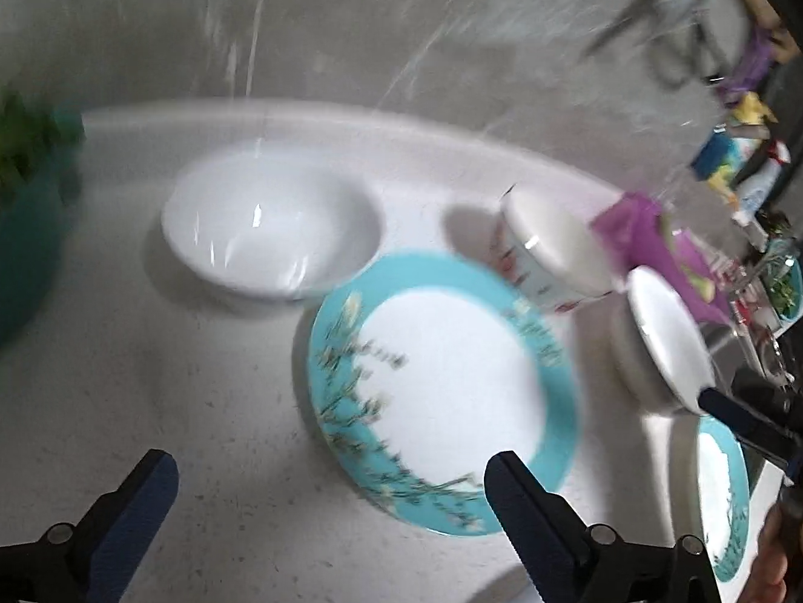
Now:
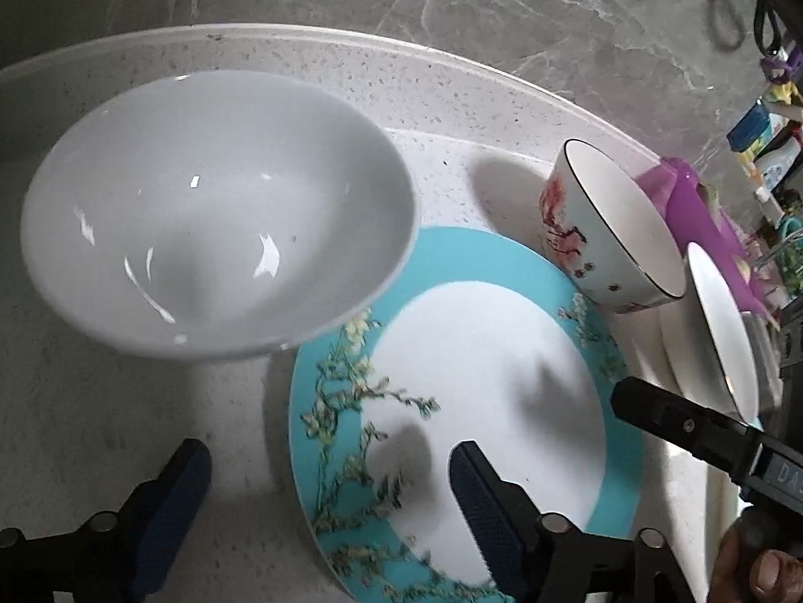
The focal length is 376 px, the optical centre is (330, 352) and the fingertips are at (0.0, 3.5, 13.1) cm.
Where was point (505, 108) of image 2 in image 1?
[474, 163]
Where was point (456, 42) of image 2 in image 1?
[436, 114]
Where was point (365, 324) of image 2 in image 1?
[359, 308]
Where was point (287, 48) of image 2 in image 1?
[313, 123]
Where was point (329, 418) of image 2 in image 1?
[332, 359]
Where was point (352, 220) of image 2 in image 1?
[349, 241]
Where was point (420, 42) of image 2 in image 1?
[409, 114]
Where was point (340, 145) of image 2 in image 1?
[343, 195]
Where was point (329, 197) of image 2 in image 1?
[336, 228]
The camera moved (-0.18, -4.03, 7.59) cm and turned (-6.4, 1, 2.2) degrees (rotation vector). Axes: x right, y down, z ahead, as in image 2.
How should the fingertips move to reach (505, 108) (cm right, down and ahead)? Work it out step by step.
In image 1: (474, 163)
Lens distortion: too large to triangulate
Estimated depth ≈ 19.7 cm
Right of the camera ≈ 12.0 cm
Down from the camera ≈ -16.6 cm
Offset = (right, down, depth) - fingertips = (12.0, -16.6, 19.7) - (0.0, 3.5, 13.1) = (12.0, -20.1, 6.6) cm
Is that point where the fingertips would close? no
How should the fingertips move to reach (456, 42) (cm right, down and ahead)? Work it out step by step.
In image 1: (436, 114)
Lens distortion: too large to triangulate
Estimated depth ≈ 15.2 cm
Right of the camera ≈ 7.3 cm
Down from the camera ≈ -17.8 cm
Offset = (right, down, depth) - fingertips = (7.3, -17.8, 15.2) - (0.0, 3.5, 13.1) = (7.3, -21.3, 2.1) cm
Is that point where the fingertips would close? no
